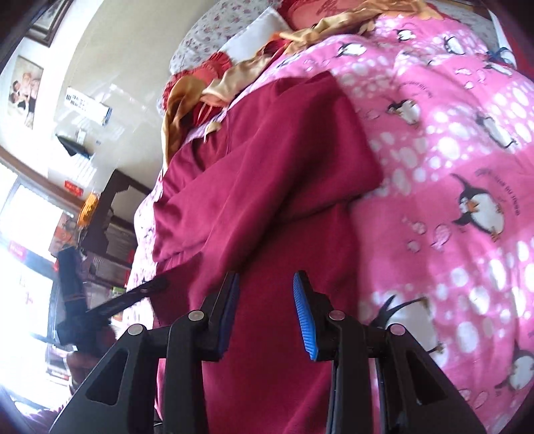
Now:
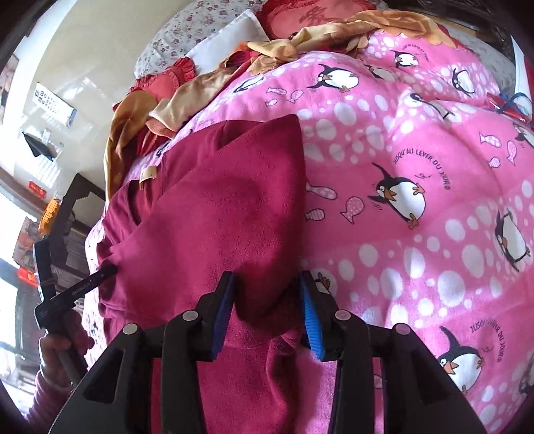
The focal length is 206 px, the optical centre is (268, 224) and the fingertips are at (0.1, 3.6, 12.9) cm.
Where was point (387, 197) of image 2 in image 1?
[395, 112]
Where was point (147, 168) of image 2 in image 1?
[212, 123]
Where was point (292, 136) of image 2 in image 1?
[332, 82]
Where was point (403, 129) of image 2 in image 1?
[399, 72]
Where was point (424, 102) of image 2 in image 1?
[412, 55]
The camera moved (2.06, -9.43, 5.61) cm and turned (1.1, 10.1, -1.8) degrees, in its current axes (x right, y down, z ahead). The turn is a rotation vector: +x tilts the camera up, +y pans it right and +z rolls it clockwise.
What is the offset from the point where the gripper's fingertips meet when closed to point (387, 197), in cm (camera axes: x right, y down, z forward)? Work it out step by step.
Match in image 1: (395, 112)
Lens distortion: too large to triangulate
Depth ~ 13.6 cm
Right of the camera ~ 9.1 cm
Down from the camera ~ -2.0 cm
From the fingertips = (right, down, depth) - fingertips = (9.1, -2.0, 13.6) - (0.1, 3.6, 12.9) = (9.0, -5.6, 0.7) cm
Is that point where the fingertips would close? no
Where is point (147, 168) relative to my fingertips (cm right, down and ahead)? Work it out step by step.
Match in image 1: (212, 123)
Lens distortion: too large to triangulate
Depth ~ 23.8 cm
Right of the camera ~ -16.4 cm
Down from the camera ~ -7.6 cm
From the fingertips = (right, down, depth) - fingertips = (-16.4, -7.6, 23.8) - (0.1, 3.6, 12.9) = (-16.5, -11.2, 10.9) cm
Is that point where the fingertips would close? no
